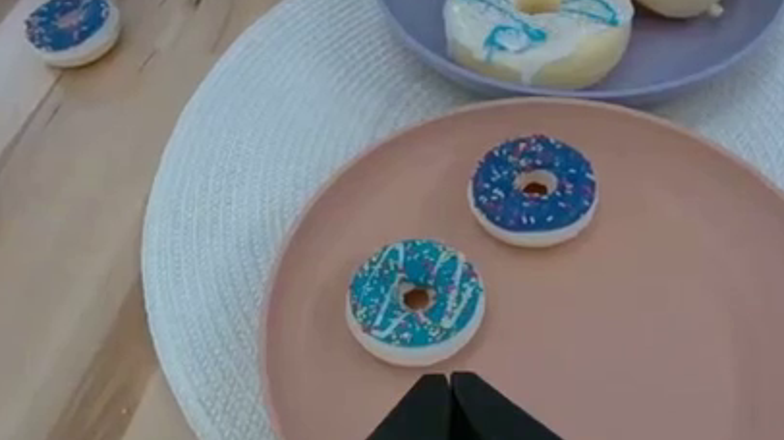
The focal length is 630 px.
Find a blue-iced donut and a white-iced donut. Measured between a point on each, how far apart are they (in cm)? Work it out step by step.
Blue-iced donut: pixel (418, 288), depth: about 22.1 cm
White-iced donut: pixel (537, 6), depth: about 27.7 cm
Offset in the image plane: about 13.8 cm
Depth offset = 27.7 - 22.1 = 5.6 cm
Total distance = sqrt(offset in the image plane^2 + depth offset^2) = sqrt(13.8^2 + 5.6^2) = 14.9 cm
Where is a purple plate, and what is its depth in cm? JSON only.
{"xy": [684, 49], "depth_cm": 29.2}
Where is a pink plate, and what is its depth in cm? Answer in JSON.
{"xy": [671, 338], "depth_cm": 21.9}
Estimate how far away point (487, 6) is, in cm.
27.5
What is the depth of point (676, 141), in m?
0.240
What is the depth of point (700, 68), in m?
0.280
